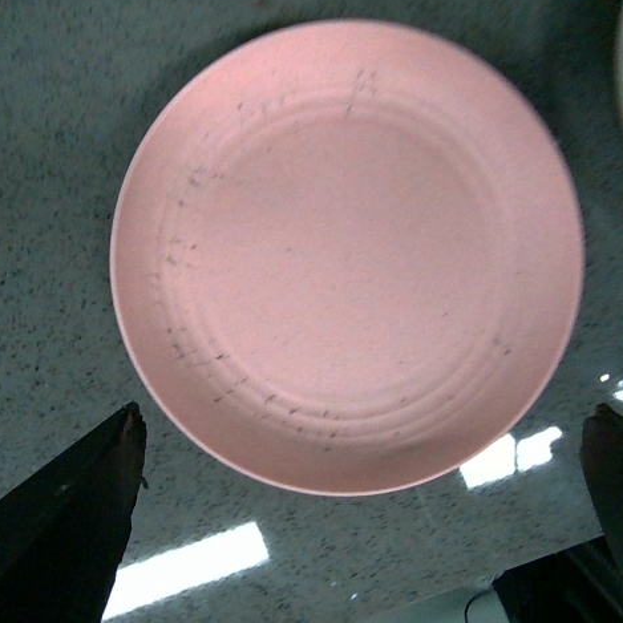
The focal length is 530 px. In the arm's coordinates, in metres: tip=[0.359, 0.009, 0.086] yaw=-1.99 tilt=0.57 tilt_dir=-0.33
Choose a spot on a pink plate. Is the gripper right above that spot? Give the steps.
Pink plate: pixel (348, 241)
Going straight down, the gripper lands at: (344, 366)
Gap right in the image ≈ 0.001 m
Gap up in the image ≈ 0.065 m
Image right, in the arm's axes = (cos(yaw), sin(yaw)) = (cos(-1.99), sin(-1.99)) = (-0.407, -0.913)
Image up, in the arm's axes = (-sin(yaw), cos(yaw)) = (0.913, -0.407)
Move = gap right × image right + gap up × image up = 0.001 × (-0.407, -0.913) + 0.065 × (0.913, -0.407) = (0.059, -0.027) m
Target = tip + move = (0.359, 0.009) + (0.059, -0.027) = (0.418, -0.018) m
Distance to move = √(0.059² + (-0.027)²) = 0.065 m
Lined up (within 0.02 m)? 0.065 ≥ 0.02, so no
